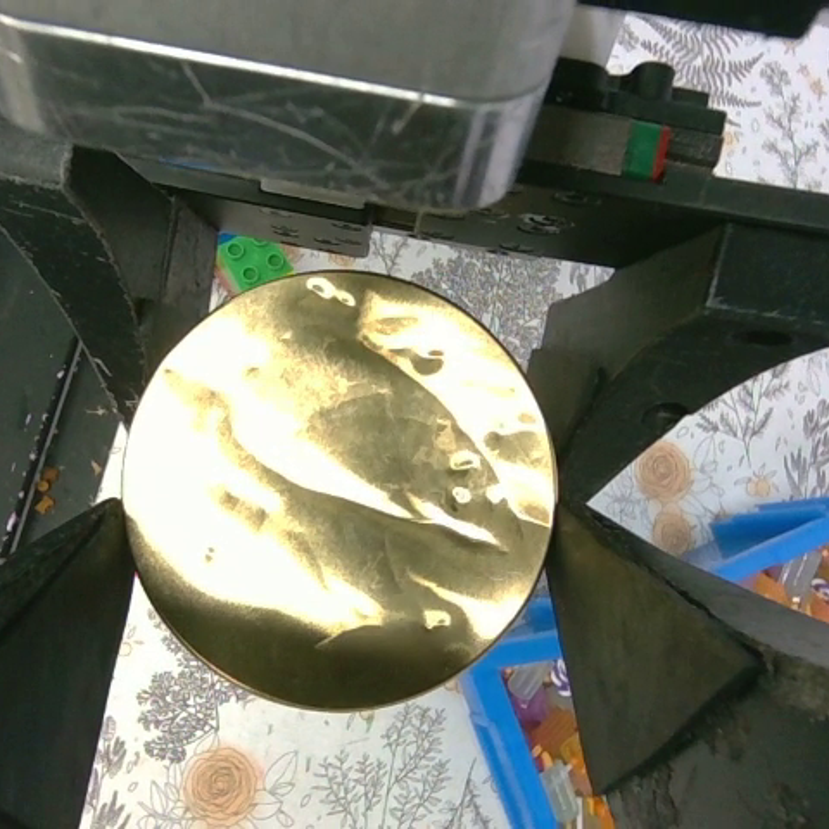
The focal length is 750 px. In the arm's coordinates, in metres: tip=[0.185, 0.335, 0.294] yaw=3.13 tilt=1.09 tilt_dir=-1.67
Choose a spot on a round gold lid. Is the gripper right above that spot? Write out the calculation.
Round gold lid: pixel (337, 475)
Where the gripper would land: (338, 514)
Error right in the image ≈ -0.002 m
Error up in the image ≈ 0.006 m
Image right, in the arm's axes = (cos(yaw), sin(yaw)) = (cos(3.13), sin(3.13)) = (-1.000, 0.012)
Image up, in the arm's axes = (-sin(yaw), cos(yaw)) = (-0.012, -1.000)
Move = error right * image right + error up * image up = -0.002 * (-1.000, 0.012) + 0.006 * (-0.012, -1.000) = (0.002, -0.006) m
Target = tip + move = (0.185, 0.335) + (0.002, -0.006) = (0.187, 0.329) m
Length of the move = sqrt(0.002^2 + (-0.006)^2) = 0.006 m
Lined up (within 0.02 m)? 0.006 < 0.02, so yes
